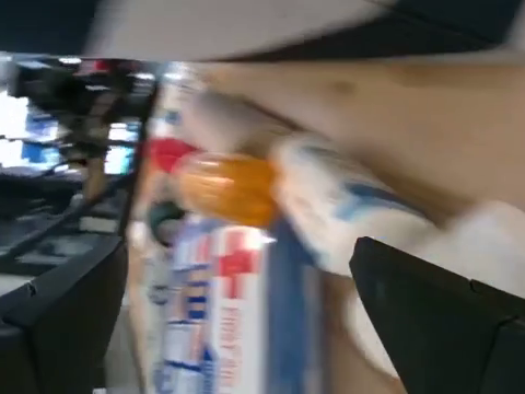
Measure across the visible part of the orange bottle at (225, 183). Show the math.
Physical span ≈ 3.9 cm
Opposite edges: (220, 217), (230, 155)
Span in the image = √((230 − 220)² + (217 − 155)²) = 63 px
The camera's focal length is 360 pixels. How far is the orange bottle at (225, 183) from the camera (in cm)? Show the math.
Distance = focal length × physical span / span in the image = 360 × 3.9 / 63 = 22.3 cm
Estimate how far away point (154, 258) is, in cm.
42.1
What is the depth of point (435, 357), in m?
0.07
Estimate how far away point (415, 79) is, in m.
0.18
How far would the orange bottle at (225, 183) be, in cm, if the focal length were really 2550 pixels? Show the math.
Distance = focal length × physical span / span in the image = 2550 × 3.9 / 63 = 157.9 cm
